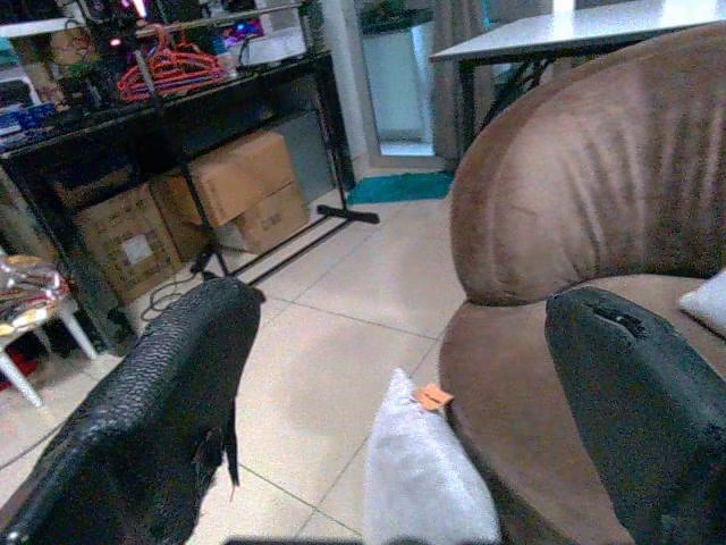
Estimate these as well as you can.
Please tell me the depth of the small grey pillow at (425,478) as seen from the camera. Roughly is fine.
The camera is separated from the small grey pillow at (425,478) by 535 millimetres.
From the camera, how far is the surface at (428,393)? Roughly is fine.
From where the picture was taken, the surface at (428,393) is about 652 millimetres away.
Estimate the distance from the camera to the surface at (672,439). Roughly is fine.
Along the camera's viewing axis, the surface at (672,439) is 65 millimetres out.
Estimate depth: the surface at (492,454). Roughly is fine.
The camera sees the surface at (492,454) at a depth of 560 millimetres.
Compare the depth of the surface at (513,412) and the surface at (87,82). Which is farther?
Between the surface at (87,82) and the surface at (513,412), the one that lies farther from the camera is the surface at (87,82).
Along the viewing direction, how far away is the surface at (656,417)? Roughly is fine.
The picture puts the surface at (656,417) at a depth of 68 millimetres.
